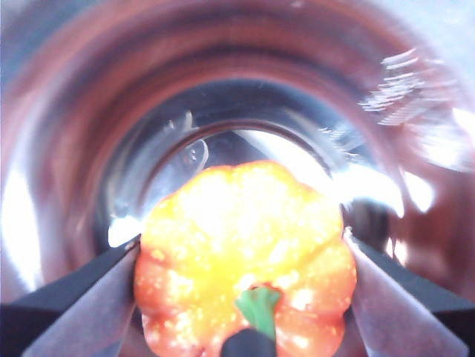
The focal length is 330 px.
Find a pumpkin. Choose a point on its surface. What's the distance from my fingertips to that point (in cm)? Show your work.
Where the fingertips would meet: at (243, 242), depth ~ 13.4 cm
Pumpkin: at (245, 253), depth ~ 9.6 cm
Forward = object depth - fingertip depth = 9.6 - 13.4 = -3.8 cm
Right of the fingertips ~ 0.1 cm
Down from the fingertips ~ -0.4 cm
Straight-line distance = sqrt(forward**2 + right**2 + down**2) = sqrt((-3.8)**2 + 0.1**2 + (-0.4)**2) = 3.8 cm
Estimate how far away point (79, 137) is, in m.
0.149
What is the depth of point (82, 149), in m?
0.151
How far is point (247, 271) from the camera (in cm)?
9.5
